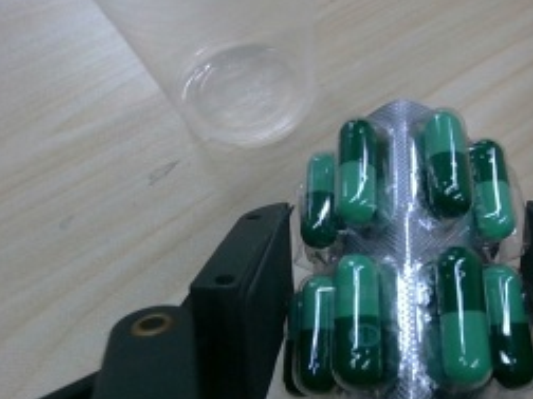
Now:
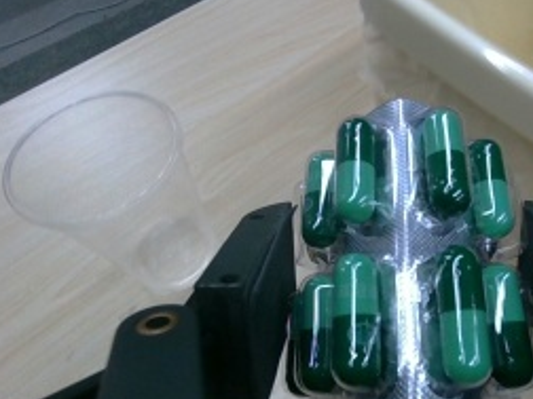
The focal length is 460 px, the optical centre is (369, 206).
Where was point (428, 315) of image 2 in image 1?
moved
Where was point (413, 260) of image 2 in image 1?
moved
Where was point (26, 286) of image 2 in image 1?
[15, 108]
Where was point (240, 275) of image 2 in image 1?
on the gripper
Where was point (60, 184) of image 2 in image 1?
out of view
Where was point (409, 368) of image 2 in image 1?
moved
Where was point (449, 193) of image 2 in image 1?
moved
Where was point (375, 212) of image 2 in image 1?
moved
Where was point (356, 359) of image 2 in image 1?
moved
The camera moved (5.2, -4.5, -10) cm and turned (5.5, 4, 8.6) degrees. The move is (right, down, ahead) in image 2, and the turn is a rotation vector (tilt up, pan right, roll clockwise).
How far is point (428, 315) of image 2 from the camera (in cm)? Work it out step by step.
In image 1: it moved, so can't triangulate
Depth by eye ≈ 8.0 cm
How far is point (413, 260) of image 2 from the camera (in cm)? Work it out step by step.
In image 1: it moved, so can't triangulate
Depth by eye ≈ 8.6 cm
